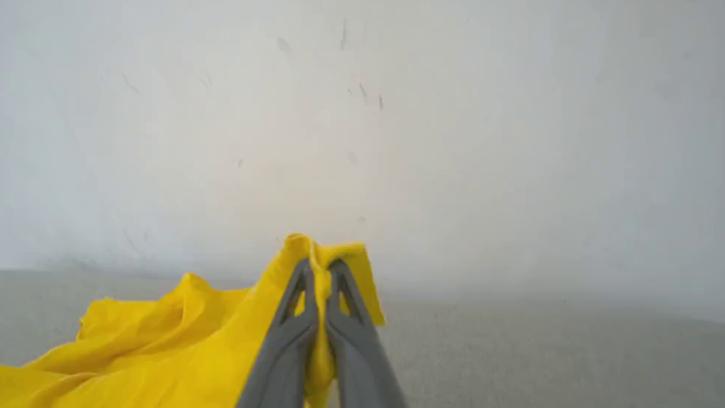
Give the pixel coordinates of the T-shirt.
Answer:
[71,394]

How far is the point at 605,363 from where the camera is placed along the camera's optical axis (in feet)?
1.125

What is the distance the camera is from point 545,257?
460 millimetres

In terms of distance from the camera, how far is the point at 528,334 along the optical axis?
0.376 meters

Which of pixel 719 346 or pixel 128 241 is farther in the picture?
pixel 128 241

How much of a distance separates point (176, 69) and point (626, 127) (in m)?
0.467

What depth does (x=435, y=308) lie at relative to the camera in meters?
0.412

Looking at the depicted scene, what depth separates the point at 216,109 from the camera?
16.38 inches

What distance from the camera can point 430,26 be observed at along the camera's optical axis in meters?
0.347

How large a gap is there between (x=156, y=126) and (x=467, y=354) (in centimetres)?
44.0

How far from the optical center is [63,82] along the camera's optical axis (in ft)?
1.389

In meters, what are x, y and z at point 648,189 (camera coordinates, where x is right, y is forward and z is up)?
(0.291, 0.398, 0.014)

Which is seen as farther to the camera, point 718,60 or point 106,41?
point 106,41

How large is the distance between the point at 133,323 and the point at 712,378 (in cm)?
54.1

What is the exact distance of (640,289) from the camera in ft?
1.520

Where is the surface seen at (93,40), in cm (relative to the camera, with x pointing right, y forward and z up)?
(-30.9, 39.2, 19.0)

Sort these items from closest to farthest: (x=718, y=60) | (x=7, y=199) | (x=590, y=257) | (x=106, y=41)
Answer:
(x=718, y=60), (x=106, y=41), (x=590, y=257), (x=7, y=199)

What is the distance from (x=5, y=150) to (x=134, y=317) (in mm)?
397
